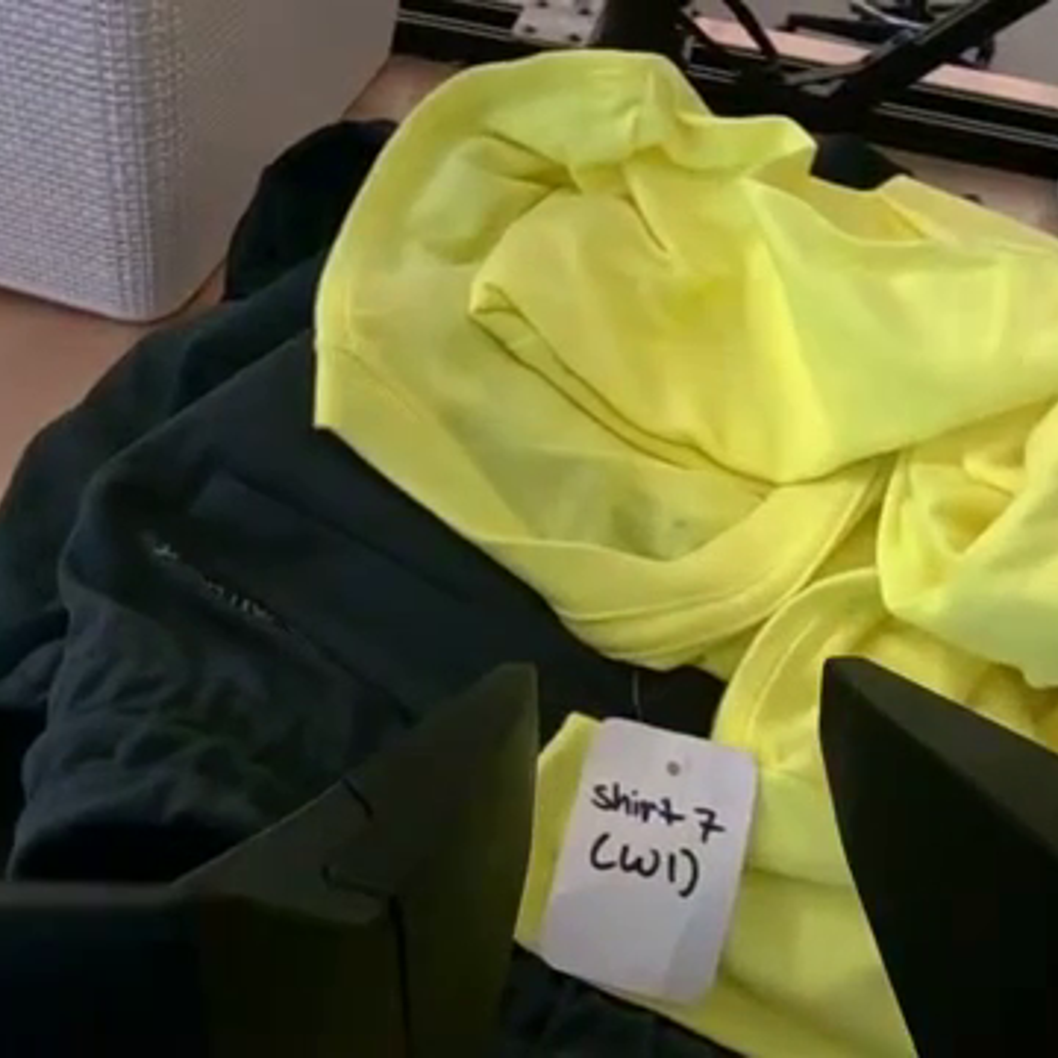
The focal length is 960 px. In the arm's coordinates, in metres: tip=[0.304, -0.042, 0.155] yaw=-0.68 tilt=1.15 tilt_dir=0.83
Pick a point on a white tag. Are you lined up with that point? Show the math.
White tag: pixel (645, 862)
Going straight down, the gripper lands at: (570, 1003)
Error right in the image: about 0.013 m
Error up in the image: about 0.023 m
Image right, in the arm's axes = (cos(yaw), sin(yaw)) = (cos(-0.68), sin(-0.68)) = (0.778, -0.629)
Image up, in the arm's axes = (-sin(yaw), cos(yaw)) = (0.629, 0.778)
Move = error right * image right + error up * image up = 0.013 * (0.778, -0.629) + 0.023 * (0.629, 0.778) = (0.025, 0.010) m
Goal = tip + move = (0.304, -0.042) + (0.025, 0.010) = (0.329, -0.032) m
Distance to move = sqrt(0.025^2 + 0.010^2) = 0.027 m
Lined up (within 0.02 m)? 0.027 >= 0.02, so no
